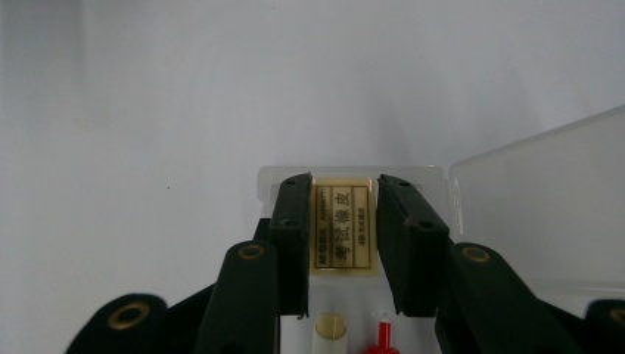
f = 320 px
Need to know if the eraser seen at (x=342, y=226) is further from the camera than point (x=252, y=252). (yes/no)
Yes
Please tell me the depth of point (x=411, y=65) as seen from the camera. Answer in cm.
15.7 cm
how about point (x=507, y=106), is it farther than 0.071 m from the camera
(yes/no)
Yes
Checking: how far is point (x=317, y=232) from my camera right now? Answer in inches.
3.7 in
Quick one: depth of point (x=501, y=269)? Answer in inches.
2.5 in
